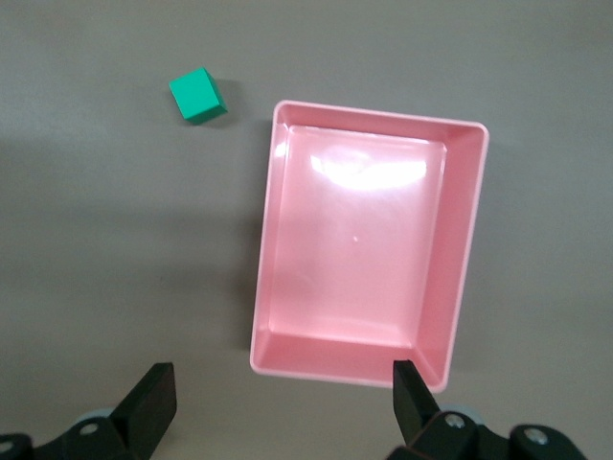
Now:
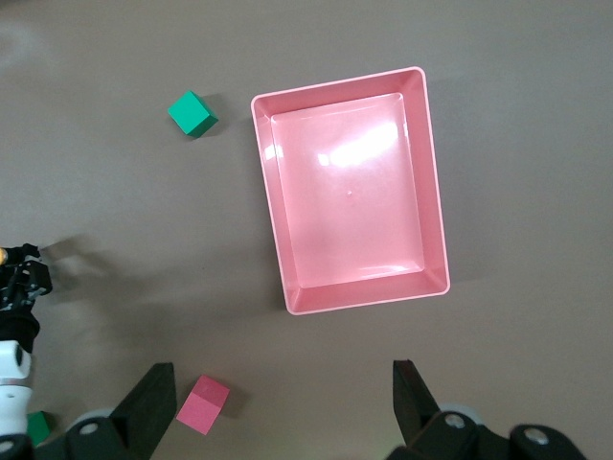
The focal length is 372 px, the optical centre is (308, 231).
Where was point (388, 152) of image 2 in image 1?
[411, 206]
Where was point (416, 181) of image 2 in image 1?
[433, 247]
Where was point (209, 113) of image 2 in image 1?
[219, 101]
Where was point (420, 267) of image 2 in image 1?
[411, 343]
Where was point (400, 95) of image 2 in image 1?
[444, 146]
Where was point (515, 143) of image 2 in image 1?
[551, 235]
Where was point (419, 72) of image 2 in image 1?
[482, 131]
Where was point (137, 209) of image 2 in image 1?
[99, 188]
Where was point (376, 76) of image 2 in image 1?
[432, 119]
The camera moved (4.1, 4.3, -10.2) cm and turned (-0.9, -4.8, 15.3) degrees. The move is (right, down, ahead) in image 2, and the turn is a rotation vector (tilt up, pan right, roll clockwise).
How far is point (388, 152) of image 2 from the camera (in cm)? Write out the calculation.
In image 1: (411, 206)
Lens distortion: small
Without the rotation = (411, 206) rotated by (0.9, 4.8, -15.3) degrees = (434, 168)
Parallax in x = 434 - 388 = 46 px
Pixels from centre = 434 - 308 = 126 px
Depth = (focal length × move right - pixels from centre × move ahead) / parallax = (372 × 4.1 - 126 × (-10.2)) / 46 = (1525.2 - (-1285.2)) / 46 = 2810.4 / 46 = 61.1 cm
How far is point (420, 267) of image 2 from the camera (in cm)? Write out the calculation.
In image 1: (411, 343)
Lens distortion: small
Without the rotation = (411, 343) rotated by (0.9, 4.8, -15.3) degrees = (471, 304)
Parallax in x = 471 - 420 = 51 px
Pixels from centre = 471 - 308 = 163 px
Depth = (focal length × move right - pixels from centre × move ahead) / parallax = (372 × 4.1 - 163 × (-10.2)) / 51 = (1525.2 - (-1662.6)) / 51 = 3187.8 / 51 = 62.5 cm
